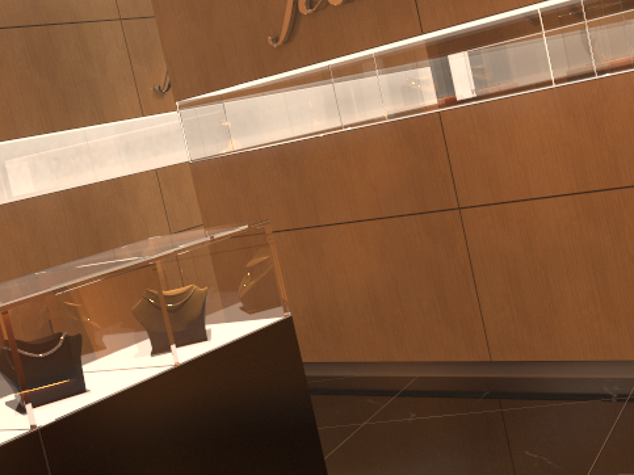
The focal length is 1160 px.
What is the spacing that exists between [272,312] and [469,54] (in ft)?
7.06

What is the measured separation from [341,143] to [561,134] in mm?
1453

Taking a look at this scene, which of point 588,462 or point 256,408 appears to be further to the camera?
point 588,462

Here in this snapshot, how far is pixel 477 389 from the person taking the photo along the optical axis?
604 centimetres

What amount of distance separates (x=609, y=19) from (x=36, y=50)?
4.36 metres

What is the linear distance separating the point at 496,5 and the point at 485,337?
5.68 ft

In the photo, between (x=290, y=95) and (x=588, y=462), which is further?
(x=290, y=95)

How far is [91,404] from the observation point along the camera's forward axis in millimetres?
3505

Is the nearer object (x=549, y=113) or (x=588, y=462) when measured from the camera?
(x=588, y=462)

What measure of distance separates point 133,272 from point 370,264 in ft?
9.90

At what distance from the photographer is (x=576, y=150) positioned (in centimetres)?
547

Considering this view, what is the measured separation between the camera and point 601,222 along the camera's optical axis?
5462 mm

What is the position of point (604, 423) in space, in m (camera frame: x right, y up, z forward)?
(1.24, -0.80, 5.00)

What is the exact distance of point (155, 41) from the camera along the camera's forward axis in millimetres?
9061

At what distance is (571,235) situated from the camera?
220 inches

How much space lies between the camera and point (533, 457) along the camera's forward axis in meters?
4.77

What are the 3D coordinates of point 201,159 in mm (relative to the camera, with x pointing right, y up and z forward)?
(-738, 500, 7467)

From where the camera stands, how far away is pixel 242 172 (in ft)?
23.6

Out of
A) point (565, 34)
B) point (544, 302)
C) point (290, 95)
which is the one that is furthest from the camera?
point (290, 95)

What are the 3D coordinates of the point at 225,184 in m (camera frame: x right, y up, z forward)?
(-0.58, 0.34, 7.35)

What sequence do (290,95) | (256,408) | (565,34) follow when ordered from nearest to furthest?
(256,408) → (565,34) → (290,95)

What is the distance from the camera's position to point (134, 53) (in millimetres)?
8862

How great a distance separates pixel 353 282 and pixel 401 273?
383 mm
